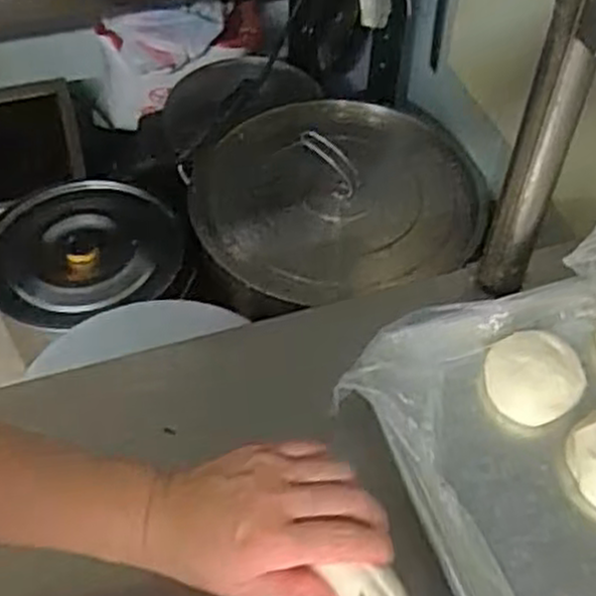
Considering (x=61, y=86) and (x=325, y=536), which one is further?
(x=61, y=86)

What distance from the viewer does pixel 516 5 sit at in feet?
4.231

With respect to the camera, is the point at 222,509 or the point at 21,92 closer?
the point at 222,509

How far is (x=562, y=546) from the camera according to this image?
54.8cm

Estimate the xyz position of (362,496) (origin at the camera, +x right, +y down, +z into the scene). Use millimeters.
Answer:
(34, 104, 422)

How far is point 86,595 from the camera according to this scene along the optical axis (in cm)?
63.2

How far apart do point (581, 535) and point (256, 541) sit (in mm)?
263

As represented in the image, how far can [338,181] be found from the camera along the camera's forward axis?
4.241ft

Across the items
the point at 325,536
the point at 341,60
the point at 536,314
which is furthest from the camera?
the point at 341,60

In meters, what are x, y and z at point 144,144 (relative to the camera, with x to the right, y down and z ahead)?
(-0.357, -0.358, 1.857)

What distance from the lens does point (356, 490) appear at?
0.424m

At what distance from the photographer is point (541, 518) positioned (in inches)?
22.03

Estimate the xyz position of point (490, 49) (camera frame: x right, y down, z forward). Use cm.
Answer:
(33.3, -42.9, 135.5)

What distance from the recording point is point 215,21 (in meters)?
1.737

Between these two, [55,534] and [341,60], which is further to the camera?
[341,60]

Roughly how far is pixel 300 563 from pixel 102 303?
90.5cm

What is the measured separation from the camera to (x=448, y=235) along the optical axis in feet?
4.094

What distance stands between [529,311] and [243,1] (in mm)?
1292

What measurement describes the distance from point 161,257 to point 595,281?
83.4cm

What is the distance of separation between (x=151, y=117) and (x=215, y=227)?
1.865 feet

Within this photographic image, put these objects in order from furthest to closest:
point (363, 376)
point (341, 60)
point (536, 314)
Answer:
1. point (341, 60)
2. point (536, 314)
3. point (363, 376)

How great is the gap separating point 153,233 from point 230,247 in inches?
5.44

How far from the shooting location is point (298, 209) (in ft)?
4.285
